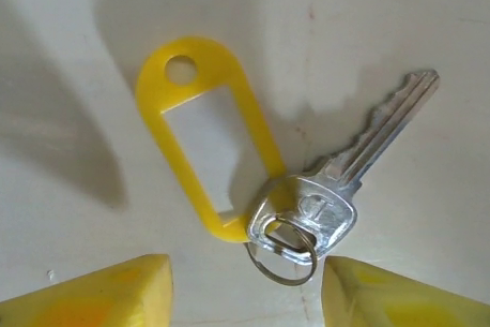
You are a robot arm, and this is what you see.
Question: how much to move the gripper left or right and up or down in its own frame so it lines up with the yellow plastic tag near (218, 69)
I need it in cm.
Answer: Move 0.7 centimetres to the left and 4.4 centimetres up.

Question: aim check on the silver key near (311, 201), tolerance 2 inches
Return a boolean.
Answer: true

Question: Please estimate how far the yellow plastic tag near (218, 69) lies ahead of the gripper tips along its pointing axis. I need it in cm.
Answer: 1.1 centimetres in the pointing direction.

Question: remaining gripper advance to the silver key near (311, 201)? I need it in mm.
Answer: About 8 millimetres along the axis.

